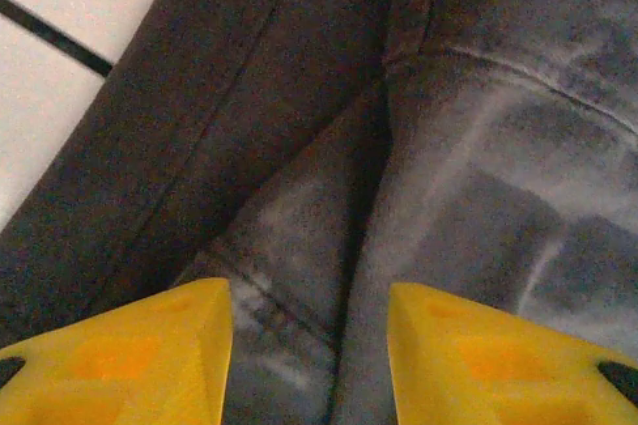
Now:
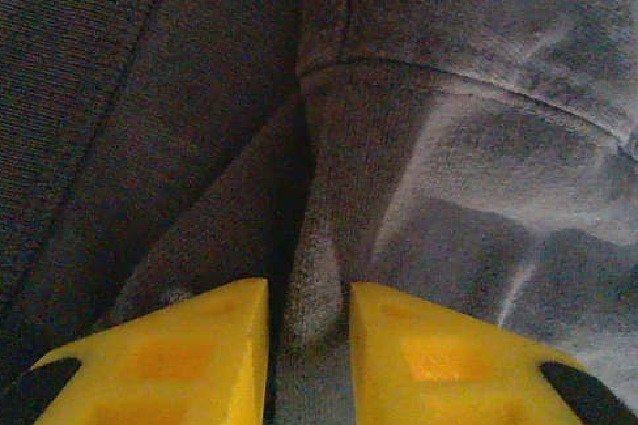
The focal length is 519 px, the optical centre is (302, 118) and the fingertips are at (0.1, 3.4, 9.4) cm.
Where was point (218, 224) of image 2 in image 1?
[310, 173]
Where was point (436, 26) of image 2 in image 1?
[497, 30]
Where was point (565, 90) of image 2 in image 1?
[596, 92]
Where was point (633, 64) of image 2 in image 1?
out of view
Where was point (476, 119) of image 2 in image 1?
[523, 108]
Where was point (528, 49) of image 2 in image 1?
[568, 55]
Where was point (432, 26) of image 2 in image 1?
[494, 29]
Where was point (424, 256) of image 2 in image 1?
[473, 220]
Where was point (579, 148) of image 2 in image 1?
[605, 140]
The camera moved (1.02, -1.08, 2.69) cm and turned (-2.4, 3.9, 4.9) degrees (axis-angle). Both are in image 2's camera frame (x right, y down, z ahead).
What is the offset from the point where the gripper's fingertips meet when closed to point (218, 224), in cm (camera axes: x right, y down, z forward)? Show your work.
In image 1: (310, 173)
Lens distortion: small
Corrected for the turn = (310, 173) rotated by (2.4, -3.9, -4.9) degrees = (278, 152)
Shift in y = 152 - 224 = -72 px
Pixels from centre = 152 - 118 = 34 px
Depth = (focal length * move down - pixels from centre * move ahead) / shift = (519 * (-1.08) - 34 * 2.69) / (-72) = (-560.52 - 91.46) / (-72) = -651.98 / (-72) = 9.1 cm
Right of the camera = (x - centre x) * depth / focal length = (218 - 302) * 9.1 / 519 = -1.5 cm
Down from the camera = (y - centre y) * depth / focal length = (224 - 118) * 9.1 / 519 = 1.9 cm
From the fingertips = (right, down, depth) - fingertips = (-1.5, 1.9, 9.1) - (0.1, 3.4, 9.4) = (-1.6, -1.5, -0.3) cm
Is that point where the fingertips would close? maybe
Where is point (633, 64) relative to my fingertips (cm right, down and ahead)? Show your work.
In image 1: out of view, so can't triangulate
Estimated depth: about 11.4 cm
Right of the camera = (x - centre x) * depth / focal length = (633 - 302) * 11.4 / 519 = 7.3 cm
Down from the camera = (y - centre y) * depth / focal length = (64 - 118) * 11.4 / 519 = -1.2 cm
From the fingertips = (right, down, depth) - fingertips = (7.3, -1.2, 11.4) - (0.1, 3.4, 9.4) = (7.2, -4.6, 2.0) cm
Is that point where the fingertips would close? no
